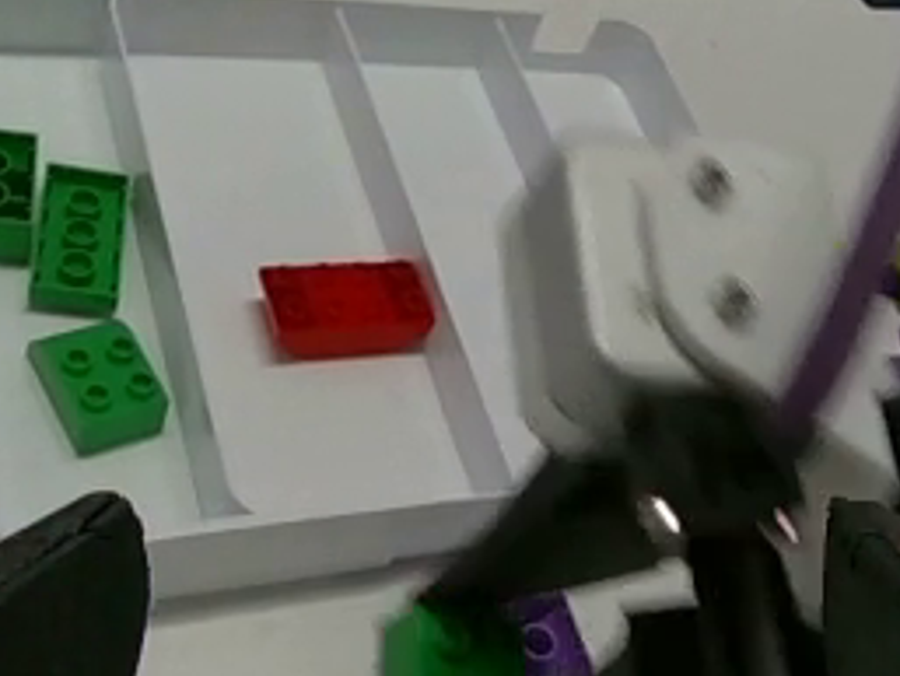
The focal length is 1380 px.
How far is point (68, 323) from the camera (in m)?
0.50
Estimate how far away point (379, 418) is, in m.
0.52
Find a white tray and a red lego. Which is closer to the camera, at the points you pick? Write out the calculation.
White tray: at (285, 131), depth ~ 60.1 cm
Red lego: at (330, 309), depth ~ 52.2 cm
Comparison: 52.2 < 60.1
Answer: red lego
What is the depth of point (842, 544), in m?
0.14
